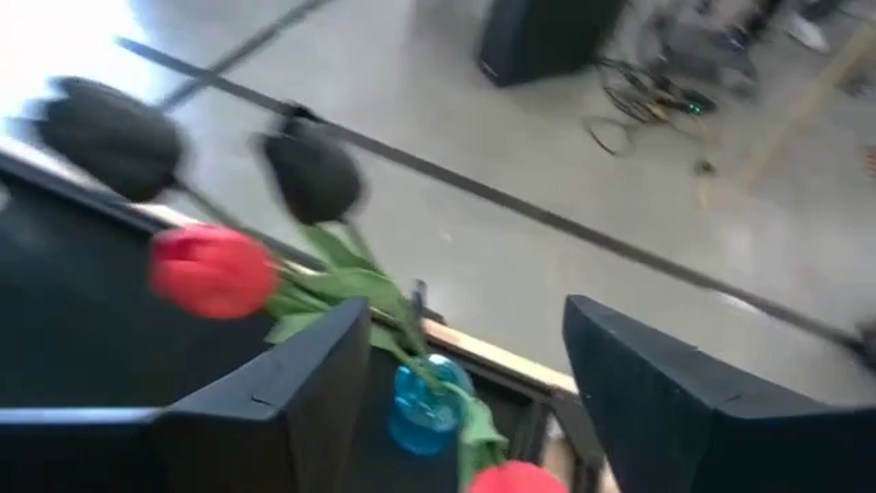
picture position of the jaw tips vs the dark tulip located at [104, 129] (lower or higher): lower
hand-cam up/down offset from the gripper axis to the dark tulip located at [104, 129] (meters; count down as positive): -0.039
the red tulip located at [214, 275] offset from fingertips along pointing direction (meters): 0.052
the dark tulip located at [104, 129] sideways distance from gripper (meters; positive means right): -0.118
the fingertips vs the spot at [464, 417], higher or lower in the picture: higher
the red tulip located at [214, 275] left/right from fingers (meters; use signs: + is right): -0.092
